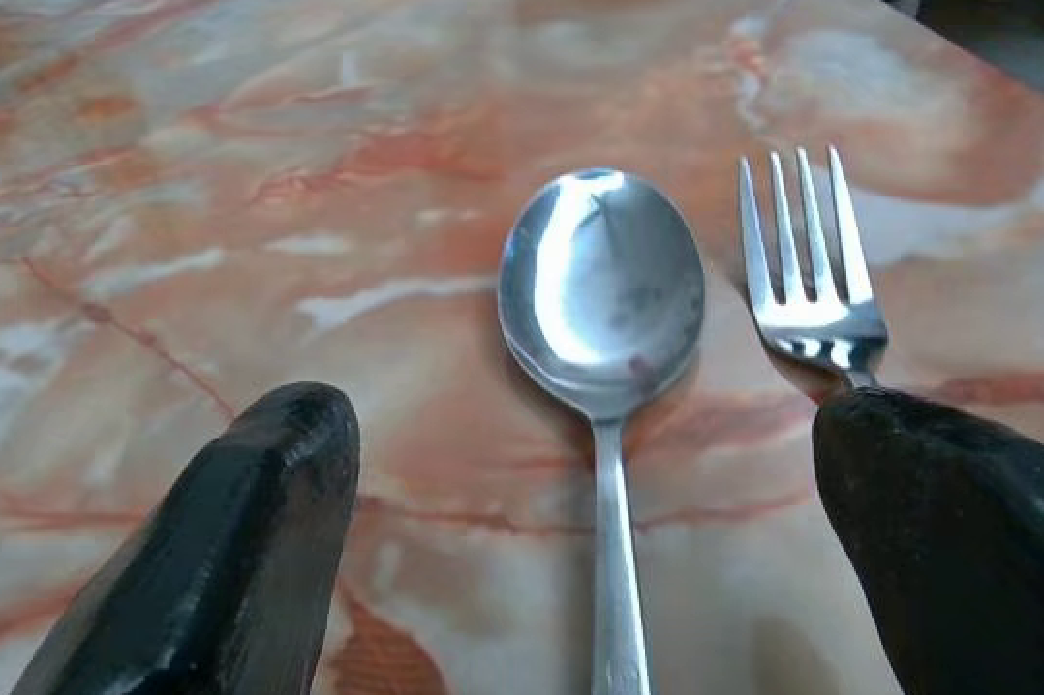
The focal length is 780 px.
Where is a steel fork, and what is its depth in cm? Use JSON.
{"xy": [835, 332], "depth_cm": 15.3}
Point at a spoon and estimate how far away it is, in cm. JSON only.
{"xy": [603, 273], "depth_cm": 15.6}
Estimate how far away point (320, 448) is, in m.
0.083
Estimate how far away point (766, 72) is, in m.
0.238
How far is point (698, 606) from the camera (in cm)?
12.1
